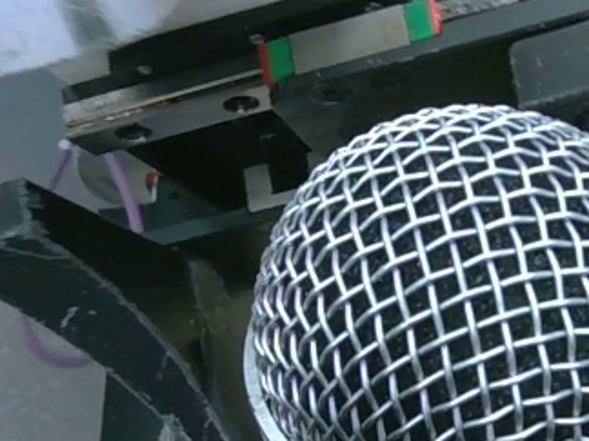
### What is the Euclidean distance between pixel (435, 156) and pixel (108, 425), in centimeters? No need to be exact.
approximately 52 cm

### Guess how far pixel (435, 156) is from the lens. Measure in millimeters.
approximately 88 mm

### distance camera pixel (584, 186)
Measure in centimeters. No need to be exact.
approximately 8 cm

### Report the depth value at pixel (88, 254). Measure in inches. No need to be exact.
approximately 6 in

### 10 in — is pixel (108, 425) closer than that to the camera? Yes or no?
no

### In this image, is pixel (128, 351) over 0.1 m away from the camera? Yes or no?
yes

